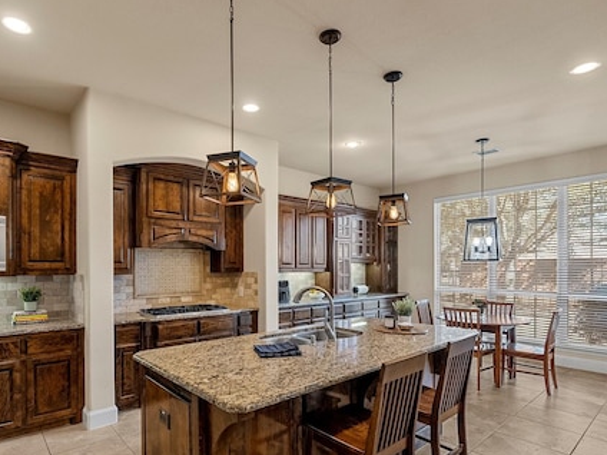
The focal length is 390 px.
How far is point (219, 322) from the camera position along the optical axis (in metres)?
4.03

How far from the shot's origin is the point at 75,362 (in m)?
3.11

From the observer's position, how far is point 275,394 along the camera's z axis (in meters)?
1.46

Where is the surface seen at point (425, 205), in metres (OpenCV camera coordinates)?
(2.05, -0.33, 6.96)

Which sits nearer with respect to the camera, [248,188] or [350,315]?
[248,188]

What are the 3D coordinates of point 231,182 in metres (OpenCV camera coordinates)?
(-0.41, -0.23, 2.11)

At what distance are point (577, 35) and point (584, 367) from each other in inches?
173

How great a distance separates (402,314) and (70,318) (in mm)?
3087

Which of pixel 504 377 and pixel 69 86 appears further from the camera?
pixel 504 377

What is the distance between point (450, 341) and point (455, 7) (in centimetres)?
196

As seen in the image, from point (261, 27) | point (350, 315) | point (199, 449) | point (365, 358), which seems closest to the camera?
point (199, 449)

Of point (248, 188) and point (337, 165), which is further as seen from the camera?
point (337, 165)

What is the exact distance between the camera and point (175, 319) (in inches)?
143

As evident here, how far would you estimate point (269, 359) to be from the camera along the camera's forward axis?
1.98 metres

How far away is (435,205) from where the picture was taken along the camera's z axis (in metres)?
6.87

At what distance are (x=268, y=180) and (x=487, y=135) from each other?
2563mm

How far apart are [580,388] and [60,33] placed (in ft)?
19.5

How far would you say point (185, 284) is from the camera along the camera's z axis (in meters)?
4.52

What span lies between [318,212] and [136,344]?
3354mm

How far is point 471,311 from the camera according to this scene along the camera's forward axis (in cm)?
476

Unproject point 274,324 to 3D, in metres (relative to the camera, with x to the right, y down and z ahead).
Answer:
(-0.36, 1.15, 4.41)

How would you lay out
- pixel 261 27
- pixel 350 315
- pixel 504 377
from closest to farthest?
pixel 261 27, pixel 504 377, pixel 350 315

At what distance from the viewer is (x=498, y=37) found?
2.83m
